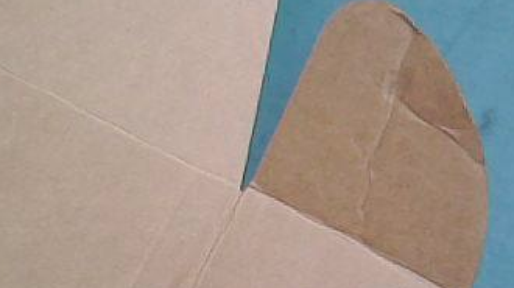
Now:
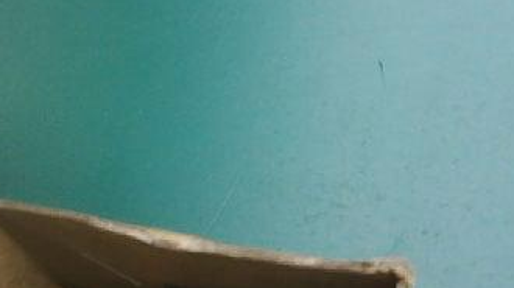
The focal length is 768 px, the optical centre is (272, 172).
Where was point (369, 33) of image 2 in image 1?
out of view
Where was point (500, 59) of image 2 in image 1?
out of view
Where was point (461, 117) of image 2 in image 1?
out of view
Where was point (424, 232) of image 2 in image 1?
out of view
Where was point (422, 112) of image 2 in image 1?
out of view
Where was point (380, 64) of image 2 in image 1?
out of view
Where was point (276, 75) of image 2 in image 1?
out of view
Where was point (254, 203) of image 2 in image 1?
out of view
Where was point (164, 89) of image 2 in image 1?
out of view
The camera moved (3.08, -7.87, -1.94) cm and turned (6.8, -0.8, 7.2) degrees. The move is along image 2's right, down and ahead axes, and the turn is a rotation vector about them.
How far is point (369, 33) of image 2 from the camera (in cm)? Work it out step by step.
Match in image 1: out of view, so can't triangulate
Estimated depth ≈ 39.3 cm
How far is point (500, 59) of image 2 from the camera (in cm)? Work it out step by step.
Match in image 1: out of view, so can't triangulate
Estimated depth ≈ 37.7 cm
